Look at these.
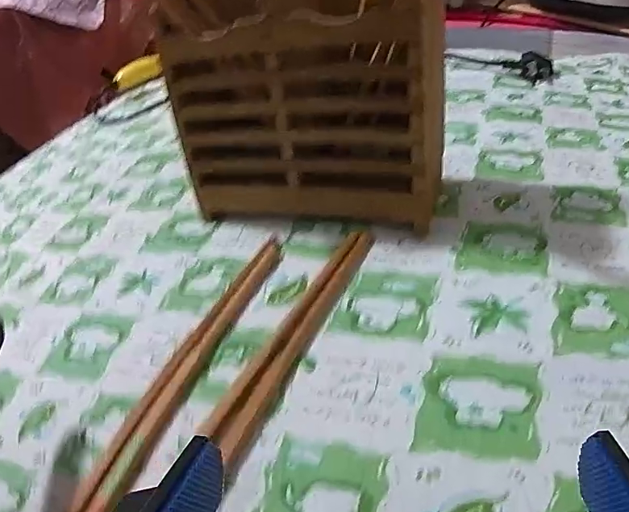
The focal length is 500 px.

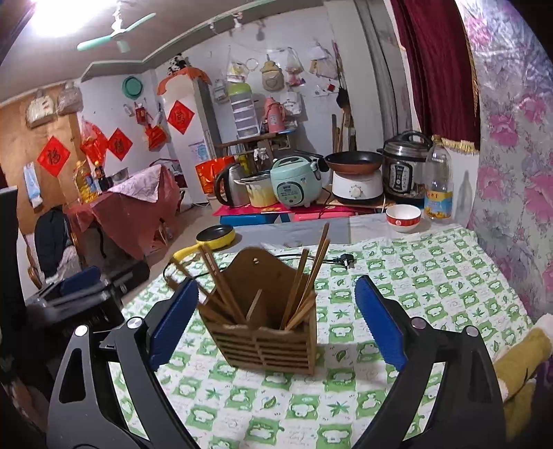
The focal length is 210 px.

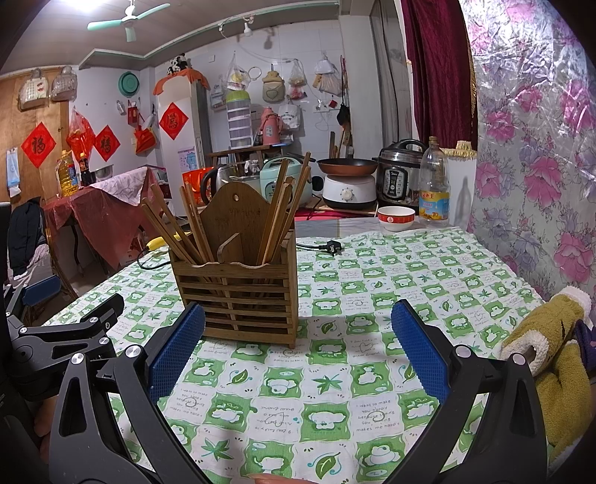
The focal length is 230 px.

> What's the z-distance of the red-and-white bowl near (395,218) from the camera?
61.5 cm
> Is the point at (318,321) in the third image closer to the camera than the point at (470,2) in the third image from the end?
yes
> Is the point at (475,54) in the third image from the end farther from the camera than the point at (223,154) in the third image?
no
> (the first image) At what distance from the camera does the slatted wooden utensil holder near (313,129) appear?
24.4 cm
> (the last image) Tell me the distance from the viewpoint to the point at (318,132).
224.4 cm
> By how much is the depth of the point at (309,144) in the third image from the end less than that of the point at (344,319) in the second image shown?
9.2 cm
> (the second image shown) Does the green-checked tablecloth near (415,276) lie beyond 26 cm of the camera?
yes
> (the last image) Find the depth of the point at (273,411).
17.4 cm
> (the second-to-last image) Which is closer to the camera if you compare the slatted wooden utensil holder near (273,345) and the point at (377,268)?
the slatted wooden utensil holder near (273,345)
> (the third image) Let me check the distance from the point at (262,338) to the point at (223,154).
218.5 cm
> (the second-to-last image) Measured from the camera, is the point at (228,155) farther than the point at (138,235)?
yes
